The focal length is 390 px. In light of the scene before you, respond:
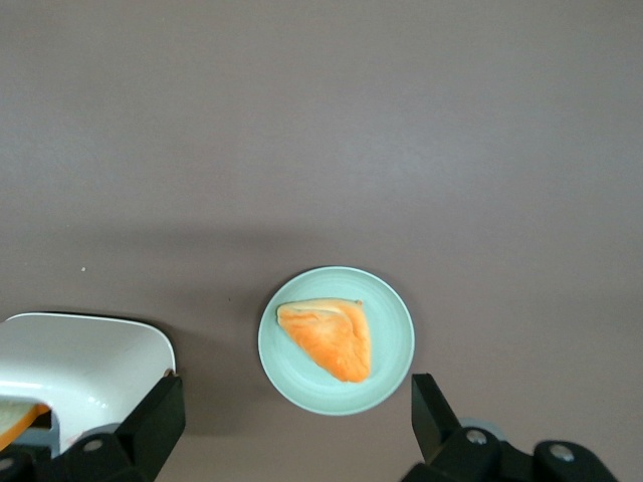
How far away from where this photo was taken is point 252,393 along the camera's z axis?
53.1cm

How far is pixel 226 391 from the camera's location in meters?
0.53

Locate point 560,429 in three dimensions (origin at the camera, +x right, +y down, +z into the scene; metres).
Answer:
(0.332, 0.266, 0.543)

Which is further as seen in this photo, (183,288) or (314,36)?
(183,288)

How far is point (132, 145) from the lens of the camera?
0.49 metres

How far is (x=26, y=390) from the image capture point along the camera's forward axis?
35.6 centimetres

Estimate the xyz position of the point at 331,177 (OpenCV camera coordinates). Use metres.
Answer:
(0.007, -0.082, 0.494)

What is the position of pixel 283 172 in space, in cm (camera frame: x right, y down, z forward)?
(-5.3, -8.8, 49.2)

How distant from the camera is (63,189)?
0.49m

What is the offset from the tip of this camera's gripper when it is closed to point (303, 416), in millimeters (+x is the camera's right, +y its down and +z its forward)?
(-21, 189, 381)

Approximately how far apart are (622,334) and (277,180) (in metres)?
0.51

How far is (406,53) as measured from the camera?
1.558 ft

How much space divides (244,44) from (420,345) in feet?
1.47

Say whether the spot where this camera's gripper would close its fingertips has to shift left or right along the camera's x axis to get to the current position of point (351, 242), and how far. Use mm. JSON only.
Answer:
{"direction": "right", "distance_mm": 43}

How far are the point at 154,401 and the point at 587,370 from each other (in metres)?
0.60

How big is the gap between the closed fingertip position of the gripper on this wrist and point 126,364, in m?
0.34

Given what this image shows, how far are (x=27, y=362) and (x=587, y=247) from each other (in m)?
0.66

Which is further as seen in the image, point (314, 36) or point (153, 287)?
point (153, 287)

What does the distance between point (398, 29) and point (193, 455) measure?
63.0 centimetres

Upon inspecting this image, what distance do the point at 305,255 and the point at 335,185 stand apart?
98 mm

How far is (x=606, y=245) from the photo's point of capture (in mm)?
509

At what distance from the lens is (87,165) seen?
489 millimetres

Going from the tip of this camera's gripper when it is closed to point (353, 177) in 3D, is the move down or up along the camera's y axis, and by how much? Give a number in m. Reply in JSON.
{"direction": "up", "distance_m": 0.136}

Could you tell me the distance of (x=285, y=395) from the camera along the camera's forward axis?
506mm
